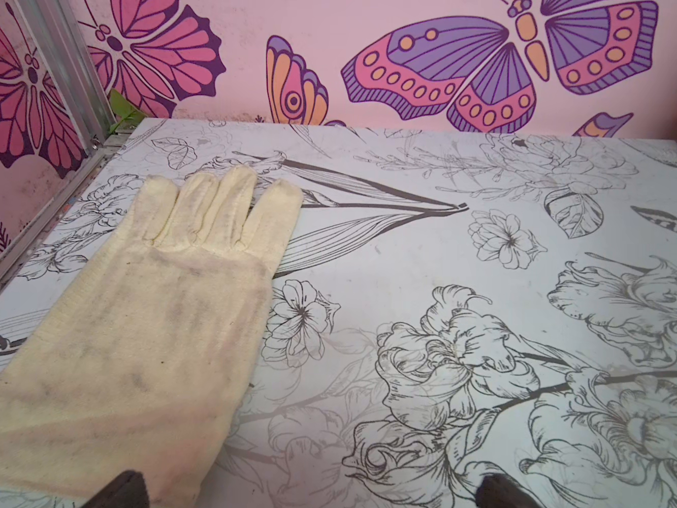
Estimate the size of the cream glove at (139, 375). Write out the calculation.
True size ≈ 23.8 cm
Opposite edges: (53, 495), (280, 181)
Size in the image = sqrt((280 - 53)^2 + (495 - 181)^2) = 387 px
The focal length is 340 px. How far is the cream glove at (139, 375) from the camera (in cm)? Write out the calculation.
Distance = focal length * true size / size in the image = 340 * 23.8 / 387 = 20.9 cm
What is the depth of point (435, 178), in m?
0.32
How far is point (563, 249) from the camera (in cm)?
26.0
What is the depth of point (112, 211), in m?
0.29
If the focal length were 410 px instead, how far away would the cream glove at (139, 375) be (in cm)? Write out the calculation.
Distance = focal length * true size / size in the image = 410 * 23.8 / 387 = 25.2 cm
